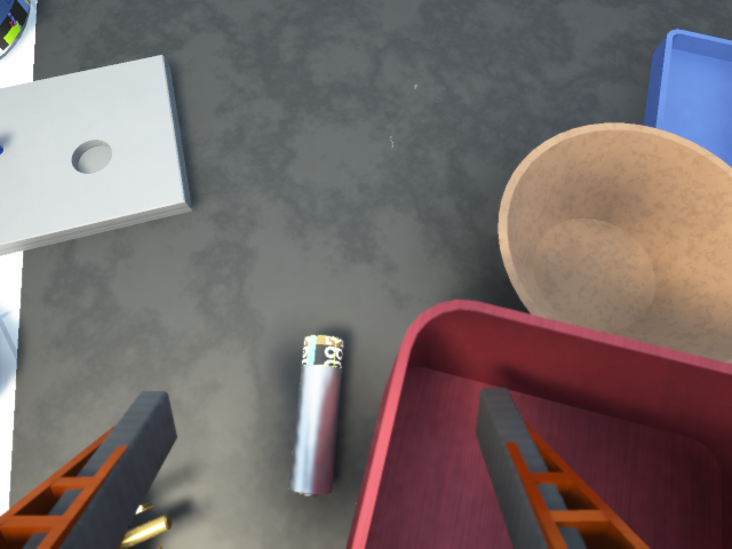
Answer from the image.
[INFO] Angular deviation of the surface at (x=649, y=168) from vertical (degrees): 32
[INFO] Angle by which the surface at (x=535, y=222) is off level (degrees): 55
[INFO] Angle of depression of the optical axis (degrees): 70
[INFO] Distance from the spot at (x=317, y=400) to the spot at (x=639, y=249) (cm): 14
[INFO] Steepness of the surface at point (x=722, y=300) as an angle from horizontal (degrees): 58
